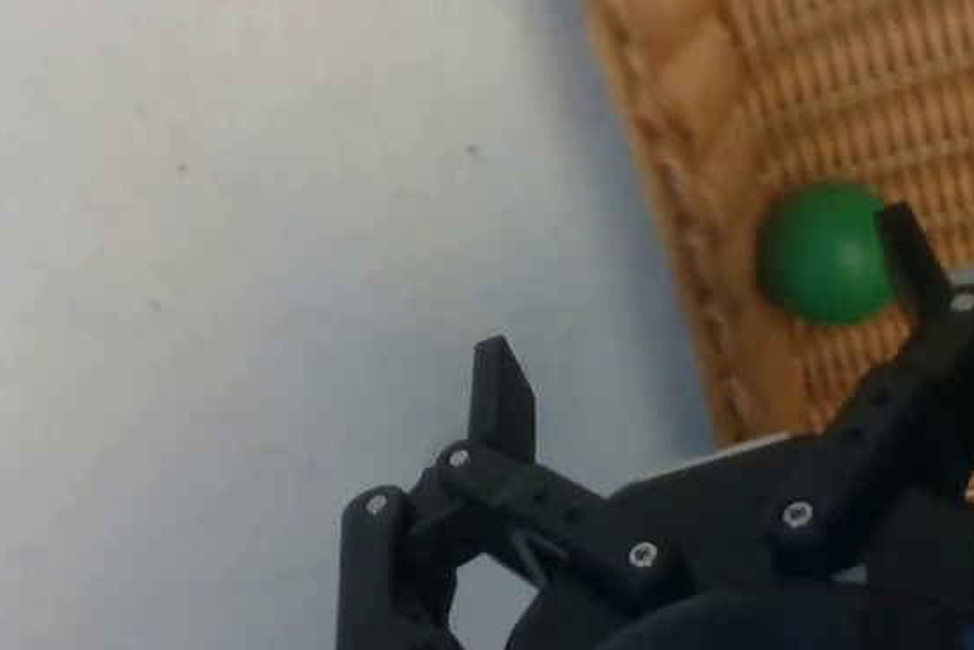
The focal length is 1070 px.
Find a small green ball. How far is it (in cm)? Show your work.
Position in the image: (824, 270)
Edge pixels: (826, 183), (826, 323)
Apparent size = 323 - 183 = 140 px
Actual size ≈ 4.3 cm
Depth = focal length · actual size / apparent size = 1070 · 4.3 / 140 = 32.9 cm
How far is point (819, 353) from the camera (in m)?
0.38
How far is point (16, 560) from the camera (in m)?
0.45
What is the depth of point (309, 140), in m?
0.35
